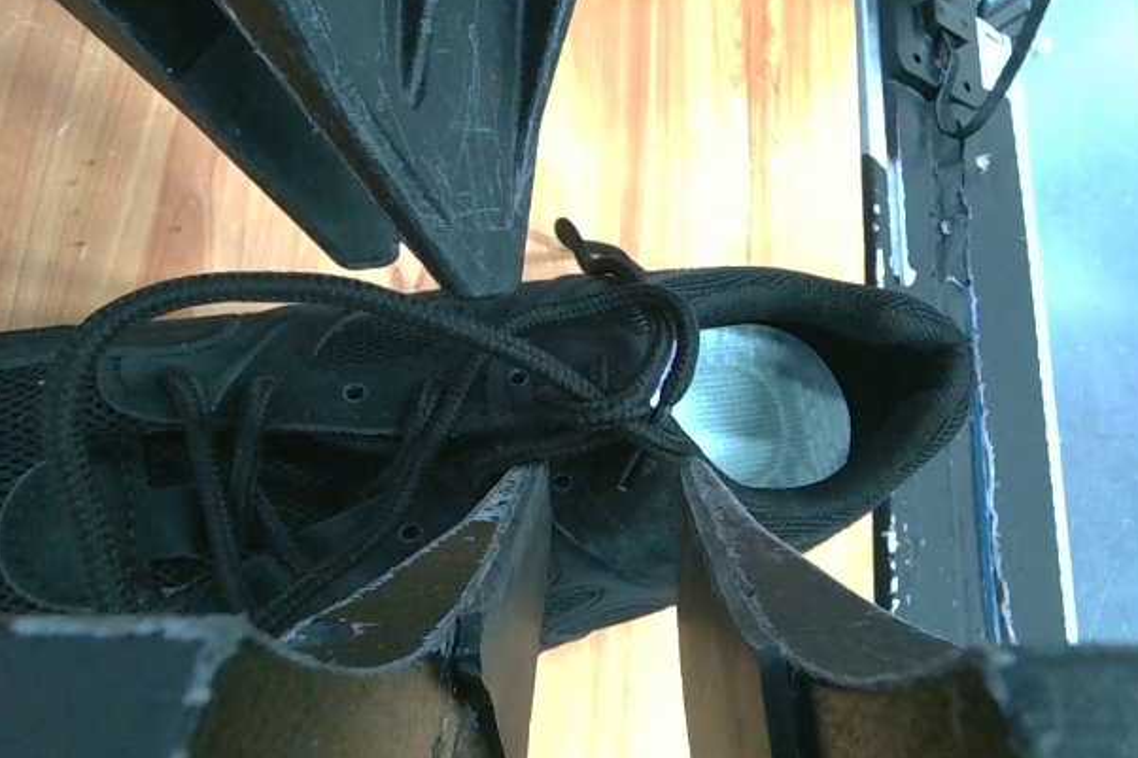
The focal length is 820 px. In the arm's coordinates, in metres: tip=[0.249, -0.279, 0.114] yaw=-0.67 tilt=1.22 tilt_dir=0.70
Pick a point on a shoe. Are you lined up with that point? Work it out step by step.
Shoe: at (129, 464)
Where the gripper would land if it went straight down: (588, 480)
Error right in the picture ≈ -0.077 m
Error up in the picture ≈ -0.001 m
Picture right, in the arm's axes = (cos(yaw), sin(yaw)) = (cos(-0.67), sin(-0.67)) = (0.784, -0.621)
Picture up, in the arm's axes = (-sin(yaw), cos(yaw)) = (0.621, 0.784)
Move = error right · picture right + error up · picture up = -0.077 · (0.784, -0.621) + (-0.001) · (0.621, 0.784) = (-0.061, 0.047) m
New position = tip + move = (0.249, -0.279) + (-0.061, 0.047) = (0.188, -0.232) m
Length of the move = √((-0.061)² + 0.047²) = 0.077 m
Lined up (within 0.02 m)? 0.077 ≥ 0.02, so no
